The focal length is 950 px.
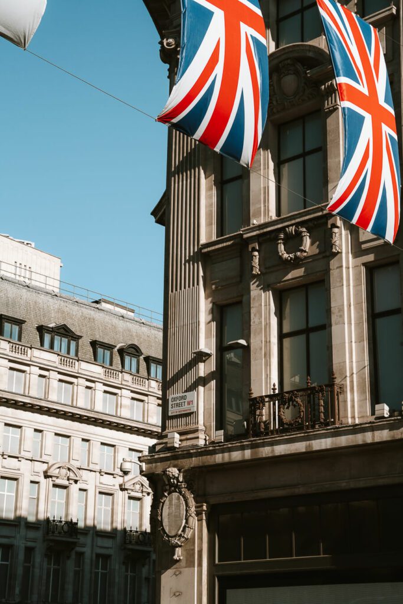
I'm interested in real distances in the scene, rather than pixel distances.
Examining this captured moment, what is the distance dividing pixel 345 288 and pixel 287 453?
4.17 m

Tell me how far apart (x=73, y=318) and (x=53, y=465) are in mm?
13408

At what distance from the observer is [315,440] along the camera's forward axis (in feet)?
70.2

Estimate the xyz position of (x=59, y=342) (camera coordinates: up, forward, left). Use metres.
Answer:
(-3.08, 72.31, 10.83)

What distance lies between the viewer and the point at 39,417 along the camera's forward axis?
67.9 metres

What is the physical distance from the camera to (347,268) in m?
22.8

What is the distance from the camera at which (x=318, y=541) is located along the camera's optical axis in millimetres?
21656

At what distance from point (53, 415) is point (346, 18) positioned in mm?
52475

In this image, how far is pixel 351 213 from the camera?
19141 mm

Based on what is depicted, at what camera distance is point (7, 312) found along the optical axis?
70.6 metres

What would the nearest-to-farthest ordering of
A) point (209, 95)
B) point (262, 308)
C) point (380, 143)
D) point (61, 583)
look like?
point (209, 95) < point (380, 143) < point (262, 308) < point (61, 583)

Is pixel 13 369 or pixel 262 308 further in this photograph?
pixel 13 369

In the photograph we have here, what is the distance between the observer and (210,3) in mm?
17703

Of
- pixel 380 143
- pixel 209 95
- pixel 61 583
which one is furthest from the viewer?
pixel 61 583

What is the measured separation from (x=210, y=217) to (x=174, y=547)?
352 inches

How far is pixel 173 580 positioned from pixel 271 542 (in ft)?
9.64

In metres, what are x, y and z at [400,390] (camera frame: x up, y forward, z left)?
(-2.00, 21.48, -4.51)

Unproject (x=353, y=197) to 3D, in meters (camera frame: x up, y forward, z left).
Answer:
(2.12, 19.23, -3.08)

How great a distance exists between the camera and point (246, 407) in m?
24.1

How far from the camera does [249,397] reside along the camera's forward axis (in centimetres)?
2388

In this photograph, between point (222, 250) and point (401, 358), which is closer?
point (401, 358)

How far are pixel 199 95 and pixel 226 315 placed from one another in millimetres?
9596
